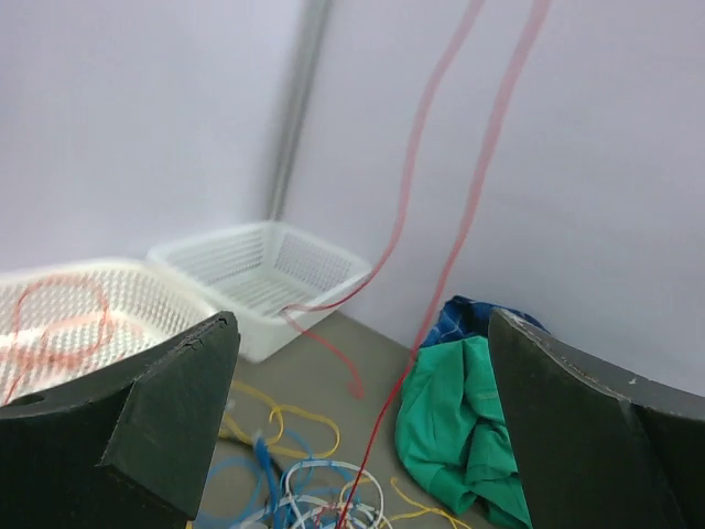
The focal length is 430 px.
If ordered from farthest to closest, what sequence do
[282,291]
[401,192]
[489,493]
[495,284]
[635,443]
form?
[282,291], [401,192], [495,284], [489,493], [635,443]

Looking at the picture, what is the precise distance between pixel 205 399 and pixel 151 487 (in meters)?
0.031

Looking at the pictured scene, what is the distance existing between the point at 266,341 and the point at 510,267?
1.405ft

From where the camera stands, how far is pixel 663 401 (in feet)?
0.231

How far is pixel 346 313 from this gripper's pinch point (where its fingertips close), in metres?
0.728

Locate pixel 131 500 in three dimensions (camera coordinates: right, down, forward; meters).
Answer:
(-0.044, 0.045, 0.082)

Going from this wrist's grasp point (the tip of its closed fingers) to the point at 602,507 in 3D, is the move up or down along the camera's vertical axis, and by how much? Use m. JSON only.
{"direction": "down", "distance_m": 0.025}

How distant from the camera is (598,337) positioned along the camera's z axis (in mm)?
701

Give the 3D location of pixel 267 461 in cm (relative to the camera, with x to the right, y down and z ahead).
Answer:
(-10.2, 21.9, 47.9)

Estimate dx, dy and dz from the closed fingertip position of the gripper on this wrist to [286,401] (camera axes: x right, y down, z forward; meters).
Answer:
(-0.100, 0.170, 0.447)

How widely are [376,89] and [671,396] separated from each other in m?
0.798

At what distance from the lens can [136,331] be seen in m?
0.636

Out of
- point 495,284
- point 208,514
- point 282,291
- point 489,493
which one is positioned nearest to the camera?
point 208,514

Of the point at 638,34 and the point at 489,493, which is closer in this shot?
the point at 489,493

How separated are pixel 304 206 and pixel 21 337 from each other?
0.535 m

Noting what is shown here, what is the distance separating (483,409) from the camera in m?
0.535

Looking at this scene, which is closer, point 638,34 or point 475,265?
point 638,34

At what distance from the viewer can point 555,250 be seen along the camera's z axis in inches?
27.75

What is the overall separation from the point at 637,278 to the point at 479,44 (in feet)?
1.467

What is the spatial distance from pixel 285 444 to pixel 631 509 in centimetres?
50.9

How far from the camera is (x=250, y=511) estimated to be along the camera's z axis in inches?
17.19

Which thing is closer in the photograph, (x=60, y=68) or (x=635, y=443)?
(x=635, y=443)

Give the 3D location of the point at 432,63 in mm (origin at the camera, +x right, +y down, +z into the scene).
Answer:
(128, -347, 737)

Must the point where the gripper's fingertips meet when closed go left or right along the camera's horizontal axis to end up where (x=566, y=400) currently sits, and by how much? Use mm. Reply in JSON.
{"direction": "right", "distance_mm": 43}

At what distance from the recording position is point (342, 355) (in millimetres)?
734

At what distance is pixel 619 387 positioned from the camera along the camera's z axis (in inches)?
3.14

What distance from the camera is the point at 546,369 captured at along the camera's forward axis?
10.0 cm
